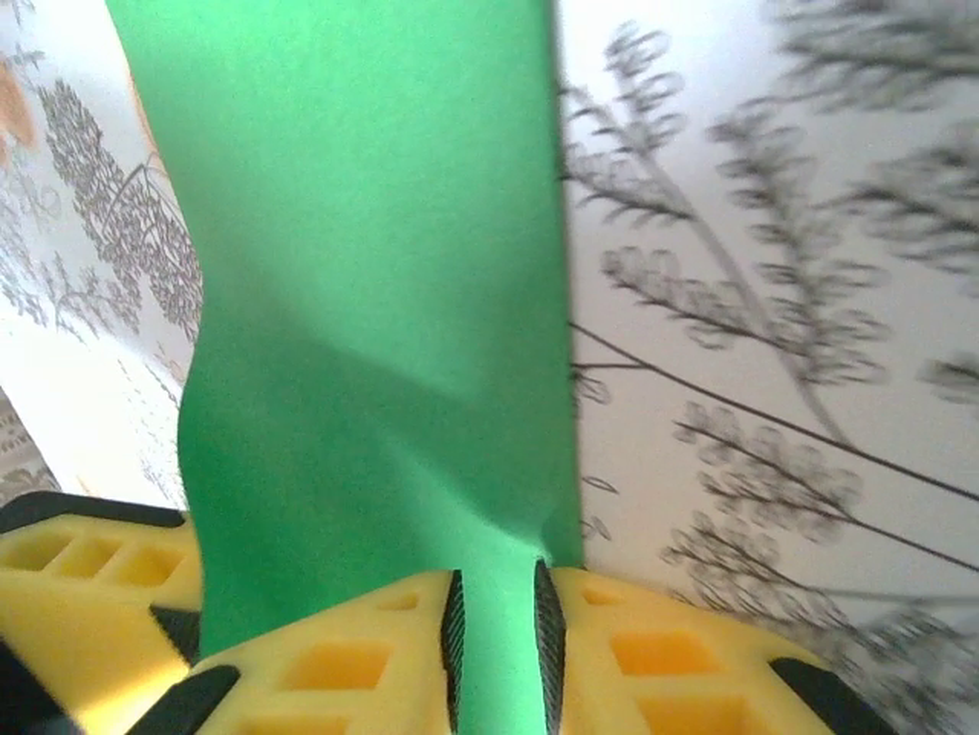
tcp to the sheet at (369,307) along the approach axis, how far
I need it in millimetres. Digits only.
20

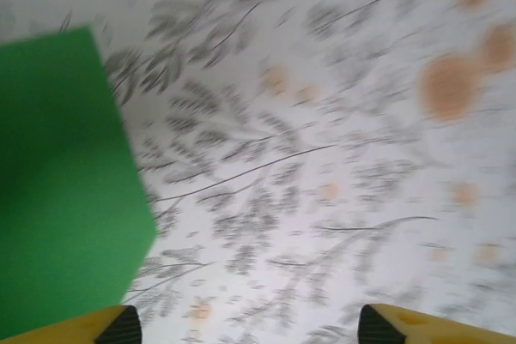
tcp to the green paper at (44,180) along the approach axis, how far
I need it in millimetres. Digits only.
76

